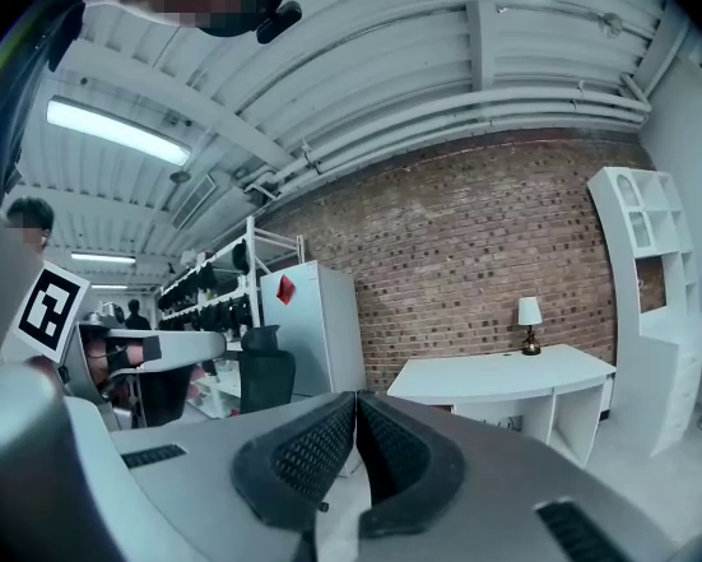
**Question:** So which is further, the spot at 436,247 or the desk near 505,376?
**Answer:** the spot at 436,247

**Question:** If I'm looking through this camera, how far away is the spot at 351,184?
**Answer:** about 1.76 meters

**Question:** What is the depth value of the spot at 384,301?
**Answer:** about 1.53 meters

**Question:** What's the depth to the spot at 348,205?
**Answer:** about 1.75 meters

